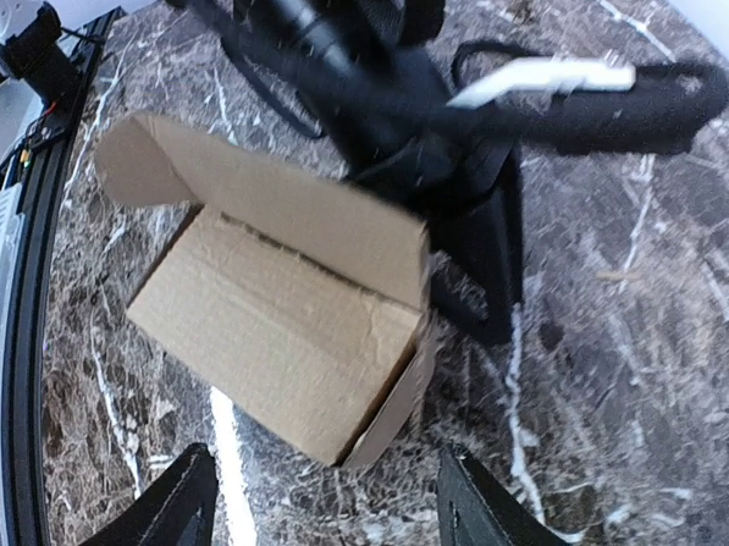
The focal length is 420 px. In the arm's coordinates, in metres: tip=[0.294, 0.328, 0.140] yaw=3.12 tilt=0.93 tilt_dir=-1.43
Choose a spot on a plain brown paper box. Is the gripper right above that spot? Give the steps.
Plain brown paper box: at (309, 345)
Spot straight below the gripper: (348, 462)
Gap right in the image ~ -0.013 m
Gap up in the image ~ 0.040 m
Image right, in the arm's axes = (cos(yaw), sin(yaw)) = (cos(3.12), sin(3.12)) = (-1.000, 0.022)
Image up, in the arm's axes = (-sin(yaw), cos(yaw)) = (-0.022, -1.000)
Move = gap right * image right + gap up * image up = -0.013 * (-1.000, 0.022) + 0.040 * (-0.022, -1.000) = (0.012, -0.040) m
Goal = tip + move = (0.294, 0.328) + (0.012, -0.040) = (0.306, 0.288) m
Length of the move = sqrt(0.012**2 + (-0.040)**2) = 0.042 m
Lined up (within 0.02 m)? 0.042 >= 0.02, so no
